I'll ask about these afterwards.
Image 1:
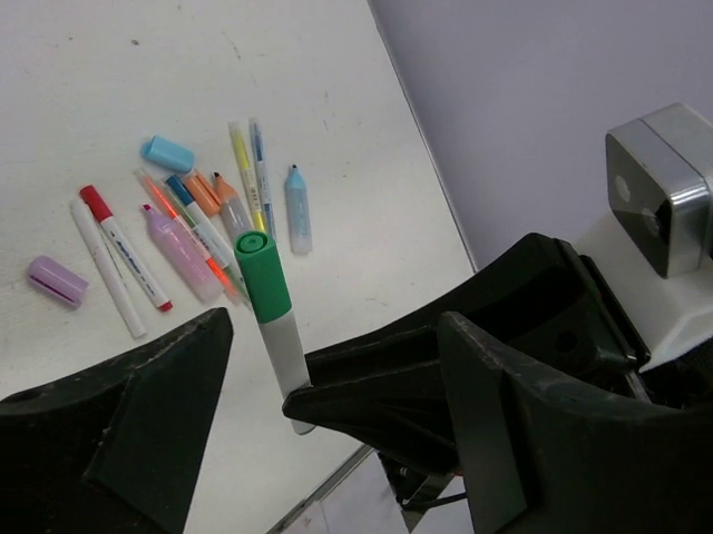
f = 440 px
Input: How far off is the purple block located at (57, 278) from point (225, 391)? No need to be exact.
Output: Estimated: 172 millimetres.
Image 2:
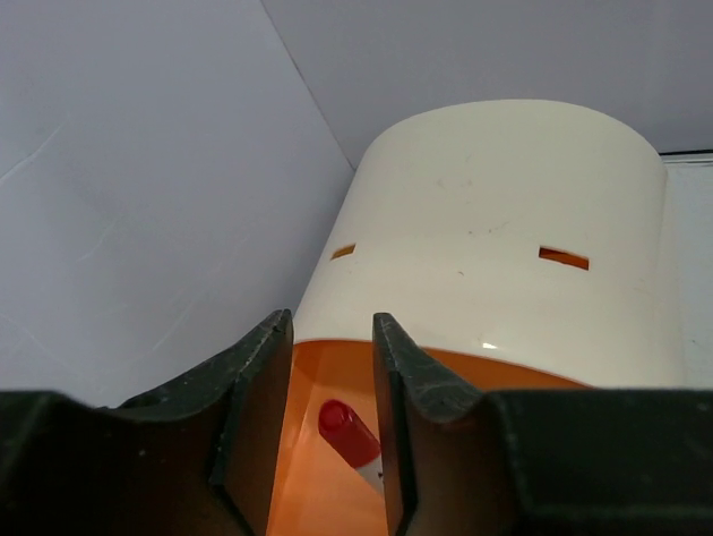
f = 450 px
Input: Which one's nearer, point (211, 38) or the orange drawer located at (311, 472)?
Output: the orange drawer located at (311, 472)
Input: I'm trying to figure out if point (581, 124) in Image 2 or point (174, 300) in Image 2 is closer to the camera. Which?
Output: It looks like point (581, 124) in Image 2 is nearer.
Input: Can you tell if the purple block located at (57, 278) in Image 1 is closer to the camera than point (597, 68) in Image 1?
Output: Yes
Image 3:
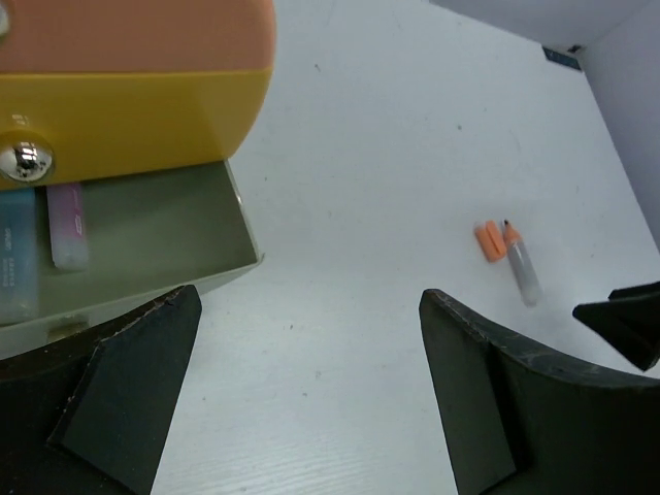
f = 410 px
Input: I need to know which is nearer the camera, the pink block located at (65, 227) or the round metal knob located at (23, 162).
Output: The closer one is the round metal knob.
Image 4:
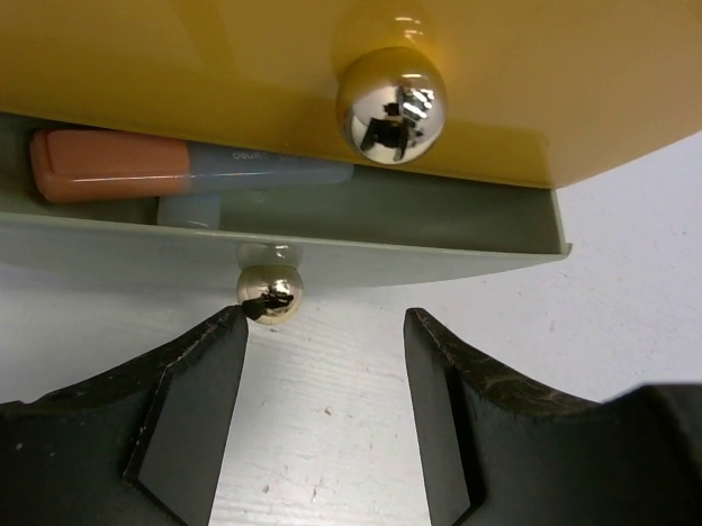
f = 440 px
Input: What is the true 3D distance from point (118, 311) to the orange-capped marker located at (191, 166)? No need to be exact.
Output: Around 89 millimetres.
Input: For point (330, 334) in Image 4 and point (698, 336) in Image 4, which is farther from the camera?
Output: Point (698, 336) in Image 4, I'd say.
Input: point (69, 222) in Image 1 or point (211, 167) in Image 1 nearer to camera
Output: Should be point (69, 222) in Image 1.
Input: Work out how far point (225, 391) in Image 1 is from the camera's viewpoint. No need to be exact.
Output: 412 millimetres from the camera.
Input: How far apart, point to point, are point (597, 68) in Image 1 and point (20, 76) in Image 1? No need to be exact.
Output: approx 627 millimetres
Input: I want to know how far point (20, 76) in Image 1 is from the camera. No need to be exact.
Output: It's 349 millimetres away.
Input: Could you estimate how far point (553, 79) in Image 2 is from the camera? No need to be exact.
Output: Somewhere near 474 millimetres.
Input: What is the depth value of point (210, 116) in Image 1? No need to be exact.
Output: The depth is 455 millimetres.
